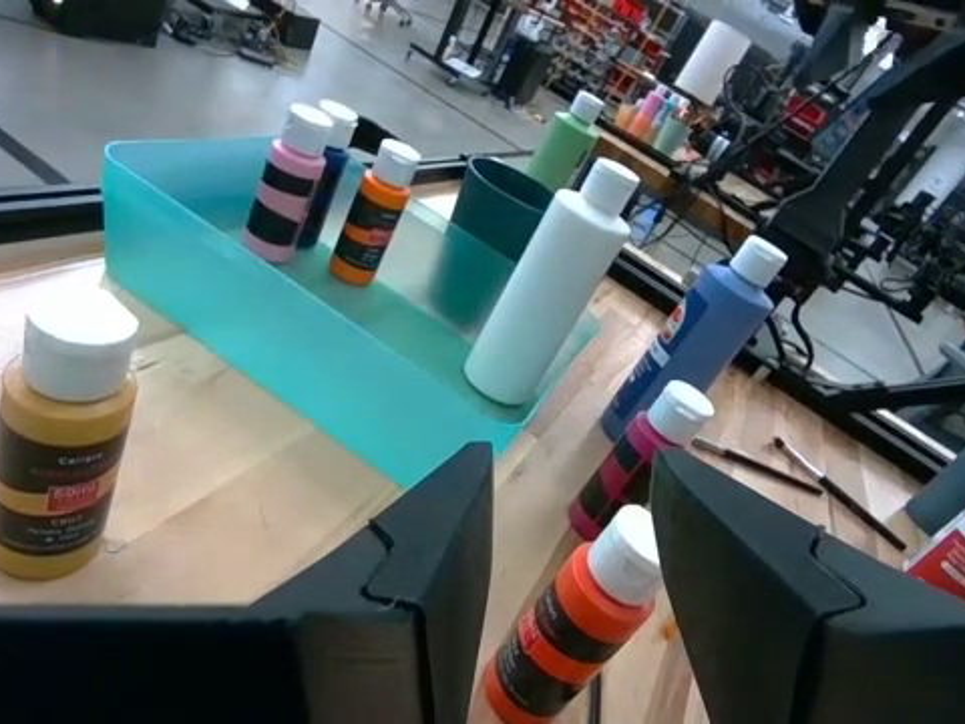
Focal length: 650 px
Judging by the image, how wide do you think the tall white bottle at pixel (580, 234) is?
A) 24 mm B) 48 mm
B) 48 mm
distance camera the small orange bottle at pixel (382, 194)
A) 117 mm B) 228 mm C) 61 mm D) 442 mm
D) 442 mm
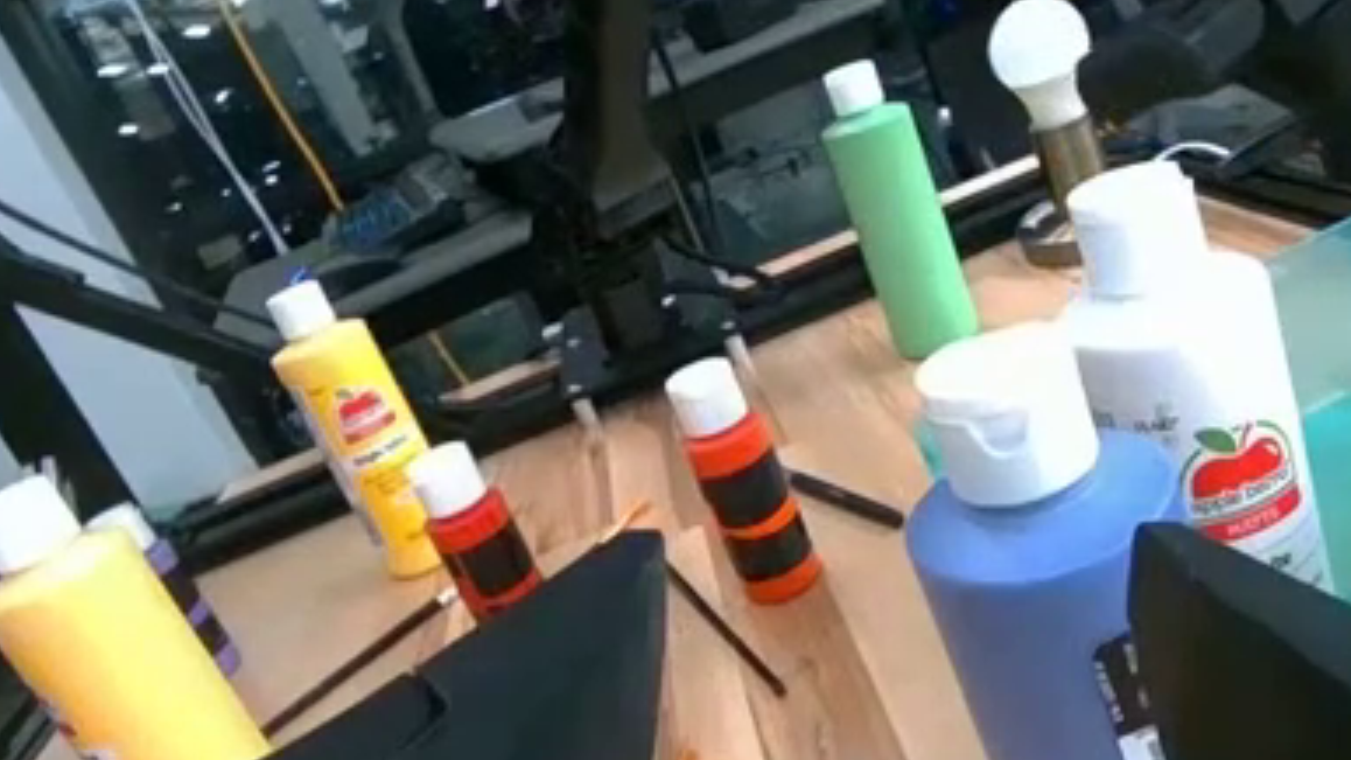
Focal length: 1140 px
Judging by the image, how wide do you think the white cap at pixel (1002, 387) is?
A) 14 mm B) 8 mm C) 26 mm
C) 26 mm
distance camera the red paint bottle at pixel (474, 523)
A) 895 mm B) 465 mm
B) 465 mm
